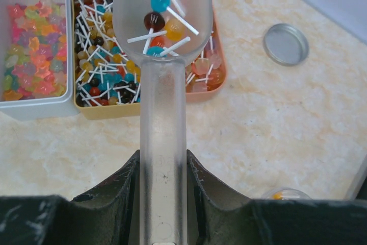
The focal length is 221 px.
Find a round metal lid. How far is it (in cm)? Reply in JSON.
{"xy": [286, 44], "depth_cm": 40.9}
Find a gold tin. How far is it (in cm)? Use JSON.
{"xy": [108, 109], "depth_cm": 29.8}
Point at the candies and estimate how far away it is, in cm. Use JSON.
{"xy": [31, 51], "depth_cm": 32.7}
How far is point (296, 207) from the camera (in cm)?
3.4
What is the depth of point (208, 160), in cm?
33.4
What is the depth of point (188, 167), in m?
0.113
